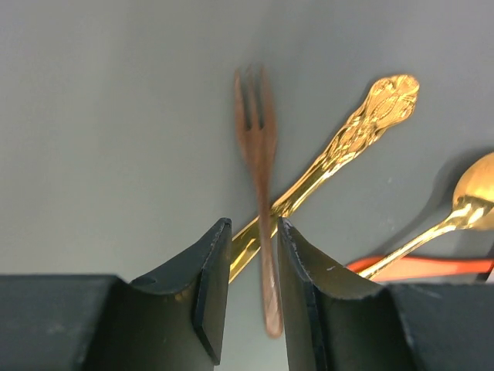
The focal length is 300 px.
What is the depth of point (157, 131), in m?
0.185
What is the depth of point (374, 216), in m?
0.177
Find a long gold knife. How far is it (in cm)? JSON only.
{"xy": [388, 104], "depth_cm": 16.2}
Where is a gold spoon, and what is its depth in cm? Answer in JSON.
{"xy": [472, 212], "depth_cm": 16.1}
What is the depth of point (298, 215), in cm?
18.2
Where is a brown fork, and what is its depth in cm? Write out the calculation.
Location: (256, 135)
Edges: (252, 75), (270, 335)
Size in the image = sqrt((270 - 252)**2 + (335 - 75)**2) = 261 px
True size ~ 16.4 cm
Depth = focal length * true size / size in the image = 300 * 16.4 / 261 = 18.9 cm
